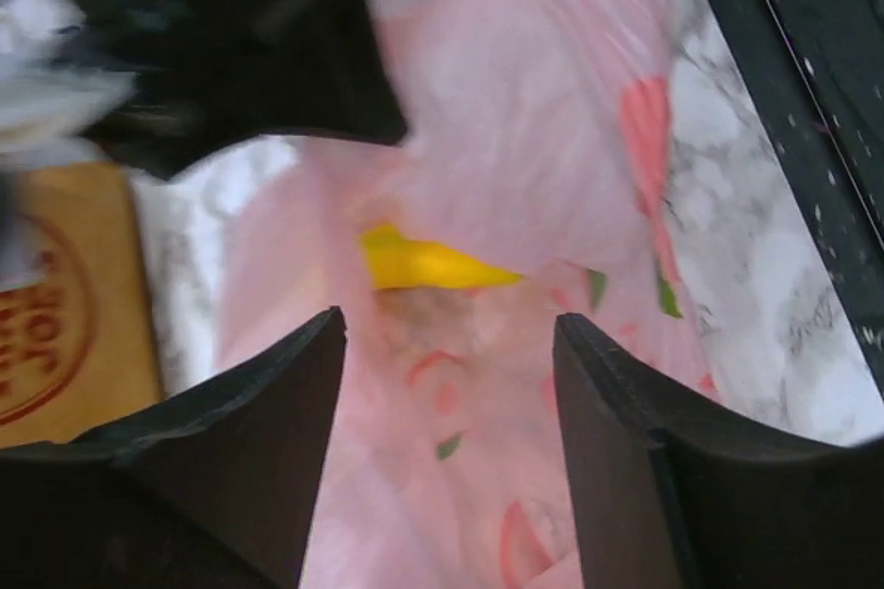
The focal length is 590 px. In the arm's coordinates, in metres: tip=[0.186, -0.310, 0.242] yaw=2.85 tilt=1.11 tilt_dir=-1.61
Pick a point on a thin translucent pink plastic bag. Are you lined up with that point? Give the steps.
Thin translucent pink plastic bag: pixel (522, 2)
Where the gripper would land if lowered vertically: (639, 346)
Gap right in the picture ≈ -0.009 m
Gap up in the picture ≈ 0.138 m
Picture right, in the arm's axes = (cos(yaw), sin(yaw)) = (cos(2.85), sin(2.85)) = (-0.958, 0.287)
Picture up, in the arm's axes = (-sin(yaw), cos(yaw)) = (-0.287, -0.958)
Move = gap right × picture right + gap up × picture up = -0.009 × (-0.958, 0.287) + 0.138 × (-0.287, -0.958) = (-0.031, -0.135) m
New position = tip + move = (0.186, -0.310) + (-0.031, -0.135) = (0.155, -0.445) m
Length of the move = √((-0.031)² + (-0.135)²) = 0.139 m
Lined up (within 0.02 m)? 0.139 ≥ 0.02, so no
